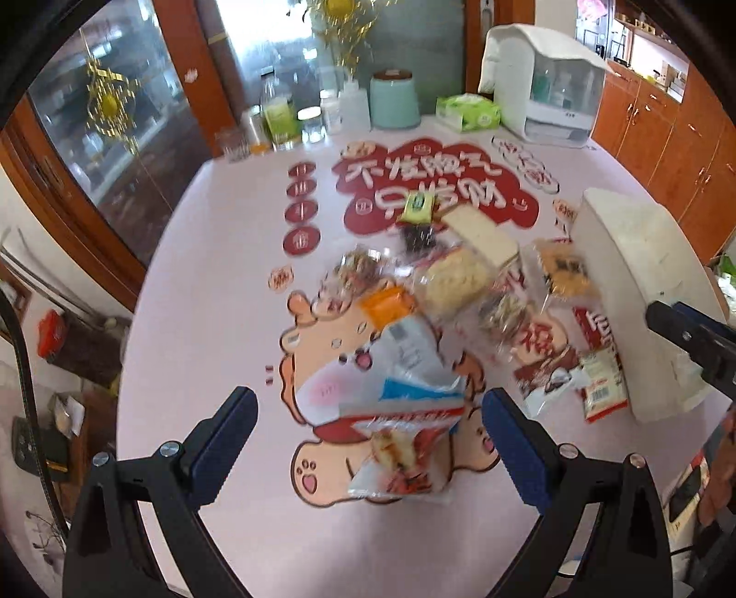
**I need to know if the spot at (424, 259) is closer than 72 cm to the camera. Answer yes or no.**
Yes

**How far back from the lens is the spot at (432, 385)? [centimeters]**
23.3

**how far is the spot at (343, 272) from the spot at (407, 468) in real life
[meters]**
0.202

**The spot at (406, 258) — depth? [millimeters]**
326

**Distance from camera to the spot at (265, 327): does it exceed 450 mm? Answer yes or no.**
No

